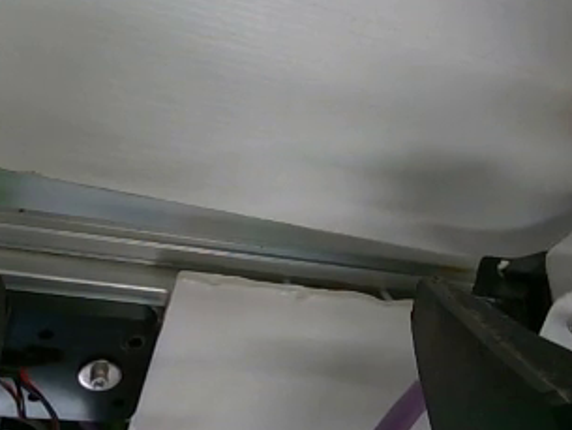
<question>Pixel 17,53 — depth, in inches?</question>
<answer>10.0</answer>
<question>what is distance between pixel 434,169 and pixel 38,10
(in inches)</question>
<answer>6.9</answer>
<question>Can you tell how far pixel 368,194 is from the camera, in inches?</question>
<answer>12.7</answer>
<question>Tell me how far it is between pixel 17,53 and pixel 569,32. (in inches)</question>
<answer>8.3</answer>
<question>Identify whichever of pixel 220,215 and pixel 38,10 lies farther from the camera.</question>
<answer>pixel 220,215</answer>
